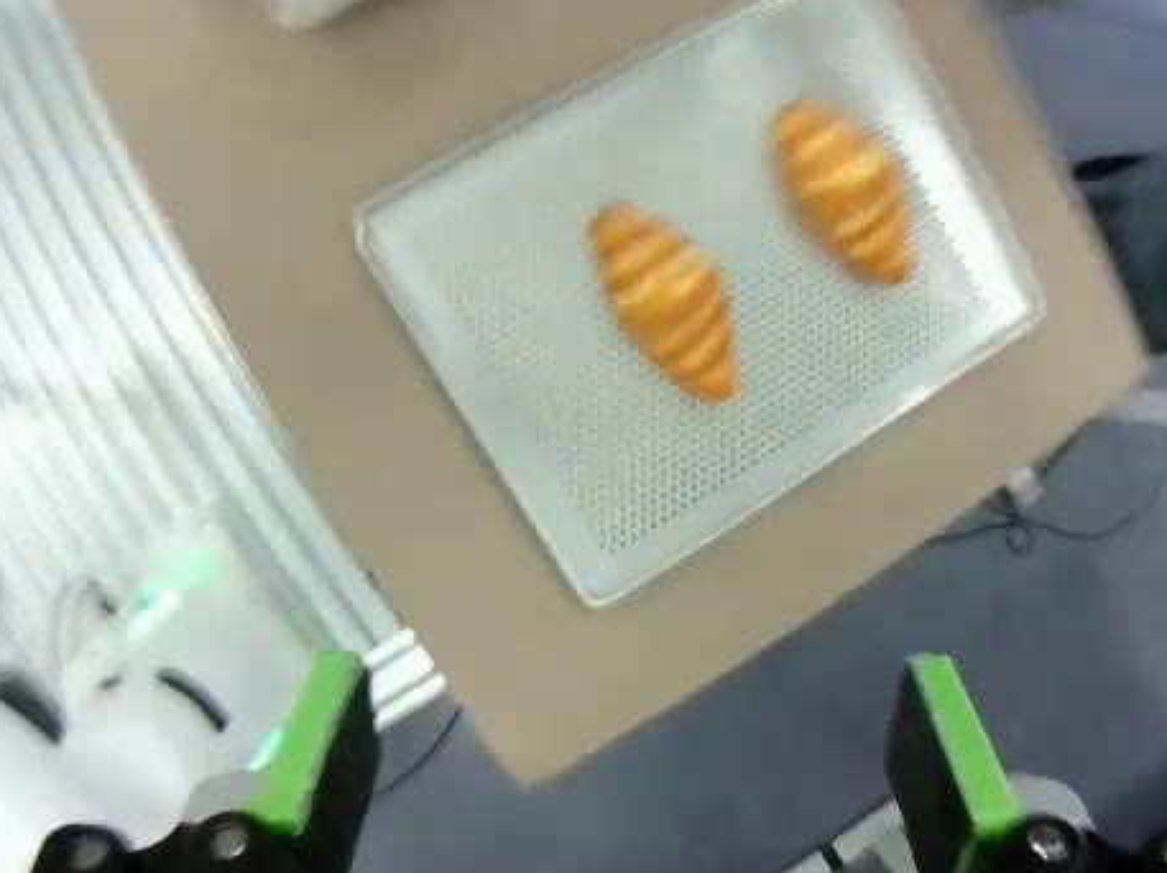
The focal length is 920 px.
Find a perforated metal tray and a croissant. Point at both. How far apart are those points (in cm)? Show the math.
Perforated metal tray: pixel (624, 473), depth ≈ 61.7 cm
Croissant: pixel (665, 284), depth ≈ 56.8 cm
Gap across the image ≈ 12.3 cm
Depth gap = 61.7 - 56.8 = 4.9 cm
Distance = √(gap across the image² + depth gap²) = √(12.3² + 4.9²) = 13.2 cm
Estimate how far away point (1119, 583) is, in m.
1.73
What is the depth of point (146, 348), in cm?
68.0
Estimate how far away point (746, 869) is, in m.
1.66
